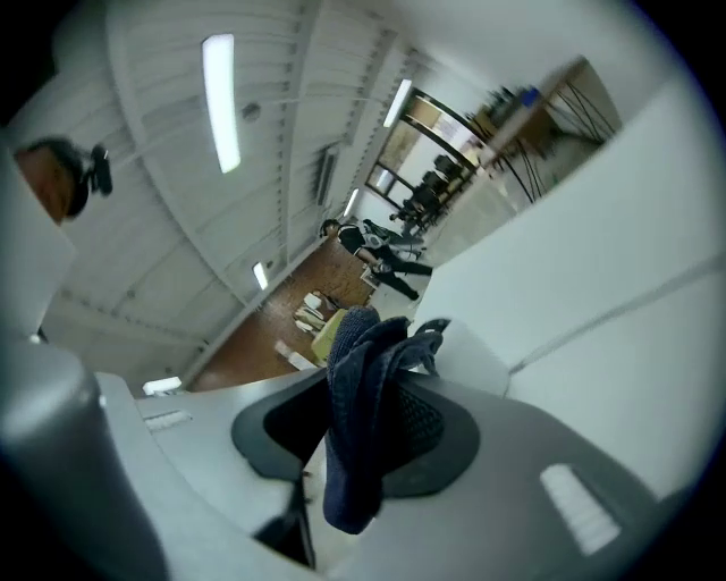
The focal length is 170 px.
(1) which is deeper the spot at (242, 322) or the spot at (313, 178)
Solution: the spot at (242, 322)
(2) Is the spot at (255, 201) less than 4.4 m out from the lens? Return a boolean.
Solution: true
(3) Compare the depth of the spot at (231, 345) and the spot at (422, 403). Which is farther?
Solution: the spot at (231, 345)
